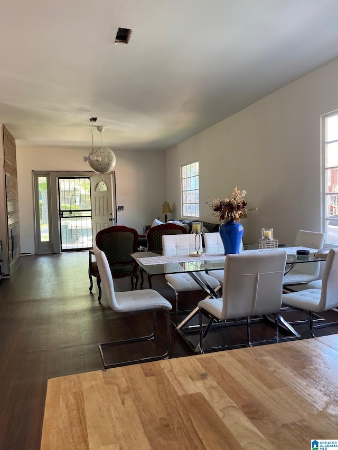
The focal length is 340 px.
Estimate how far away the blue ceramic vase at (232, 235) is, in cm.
326.0
